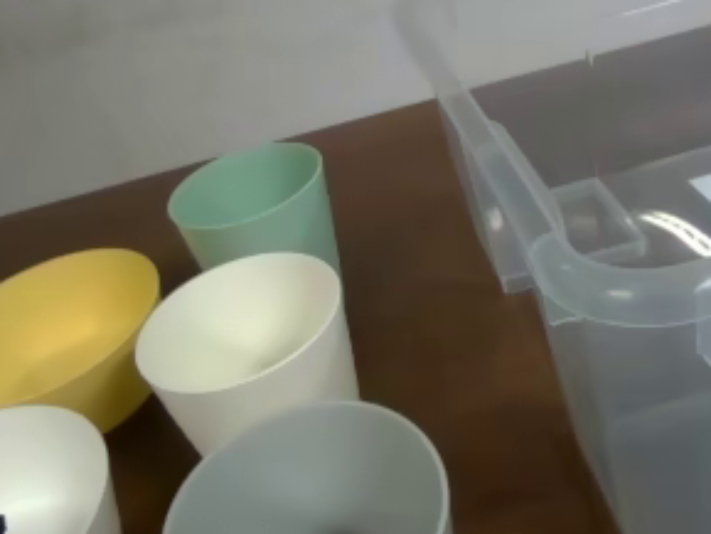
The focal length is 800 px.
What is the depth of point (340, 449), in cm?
23.9
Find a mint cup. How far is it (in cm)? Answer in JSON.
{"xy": [249, 178], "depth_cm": 40.1}
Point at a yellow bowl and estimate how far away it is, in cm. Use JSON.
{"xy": [30, 345], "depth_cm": 42.9}
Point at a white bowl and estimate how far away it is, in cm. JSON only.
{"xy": [38, 444], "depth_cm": 32.7}
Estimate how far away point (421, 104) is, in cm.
62.1
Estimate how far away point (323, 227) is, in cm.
36.6
